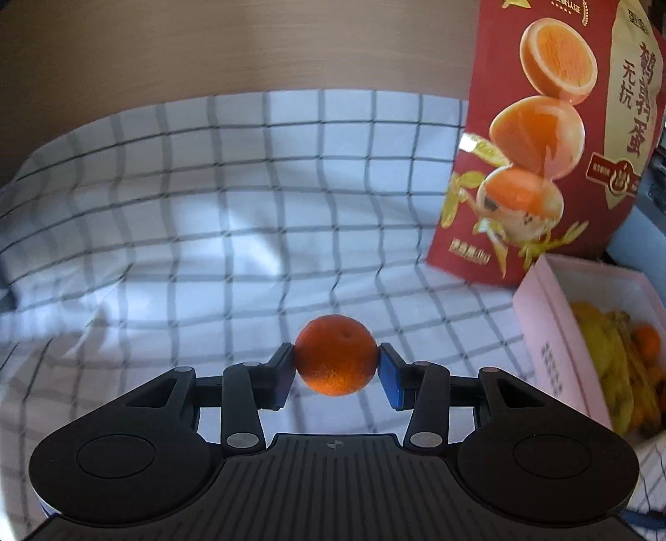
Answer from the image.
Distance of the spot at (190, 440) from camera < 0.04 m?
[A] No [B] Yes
[A] No

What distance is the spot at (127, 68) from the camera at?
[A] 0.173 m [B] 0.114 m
[A] 0.173 m

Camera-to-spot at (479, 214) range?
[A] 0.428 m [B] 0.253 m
[B] 0.253 m

